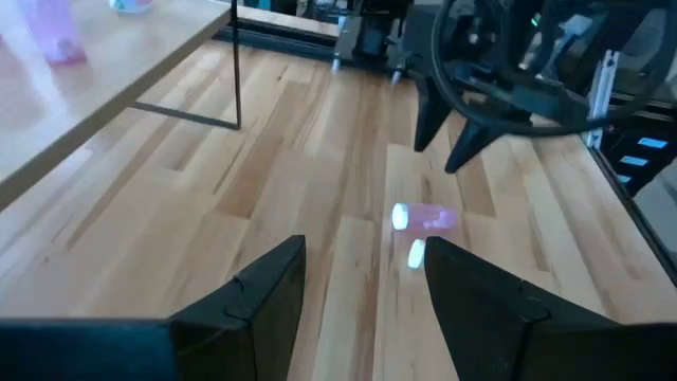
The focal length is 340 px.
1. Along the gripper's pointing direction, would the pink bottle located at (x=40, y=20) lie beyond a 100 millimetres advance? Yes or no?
yes
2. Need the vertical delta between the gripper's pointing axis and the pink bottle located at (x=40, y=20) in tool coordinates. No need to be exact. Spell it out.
up by eighty-three millimetres
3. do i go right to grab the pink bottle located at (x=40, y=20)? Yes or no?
no
